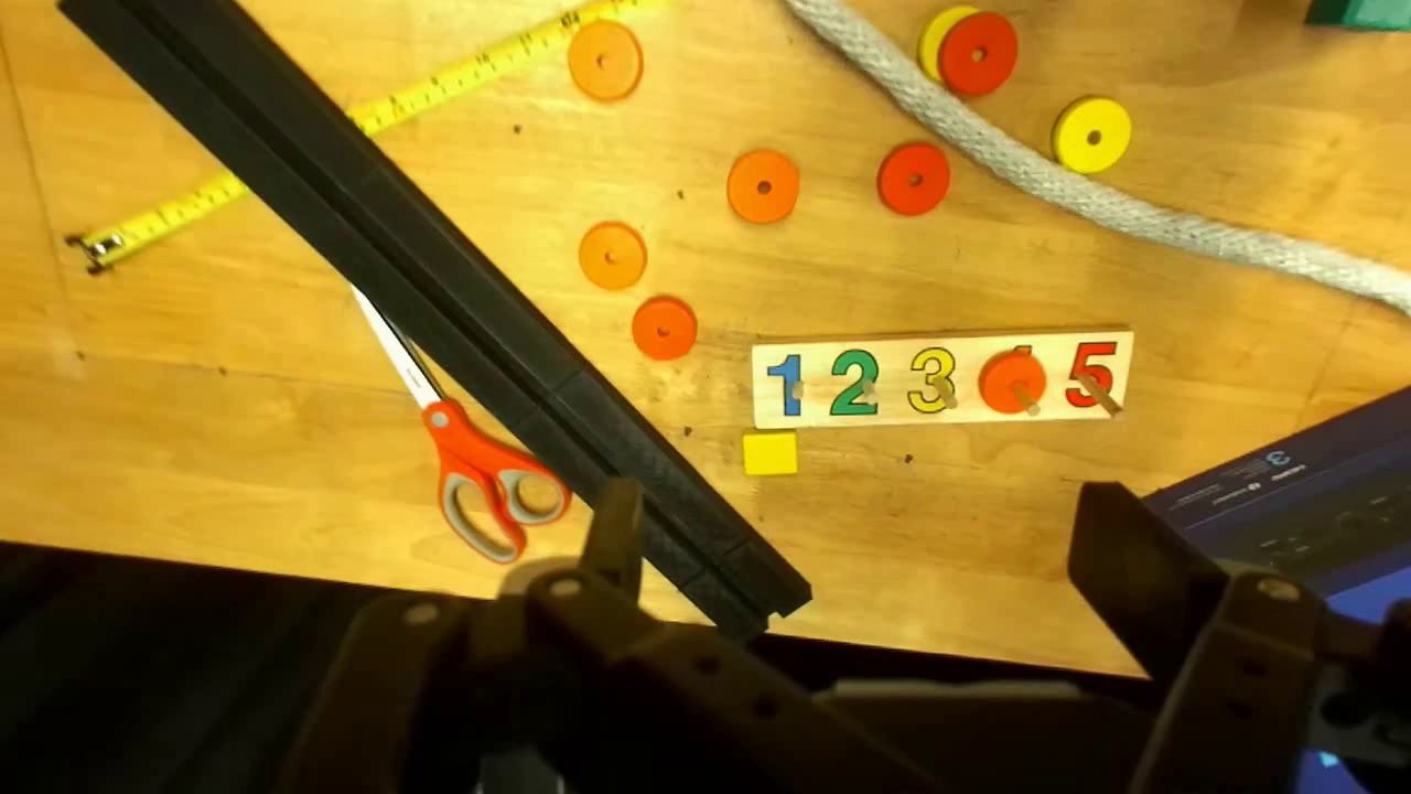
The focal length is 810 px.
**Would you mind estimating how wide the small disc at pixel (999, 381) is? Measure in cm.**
3.8 cm

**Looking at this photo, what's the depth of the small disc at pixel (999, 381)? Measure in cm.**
46.1 cm

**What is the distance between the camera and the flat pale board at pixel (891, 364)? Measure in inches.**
18.3 in

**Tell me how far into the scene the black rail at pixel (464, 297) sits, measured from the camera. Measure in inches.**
17.9 in

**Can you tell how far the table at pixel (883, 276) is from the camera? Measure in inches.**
17.9 in

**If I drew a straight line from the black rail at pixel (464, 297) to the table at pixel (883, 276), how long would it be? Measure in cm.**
23.5 cm

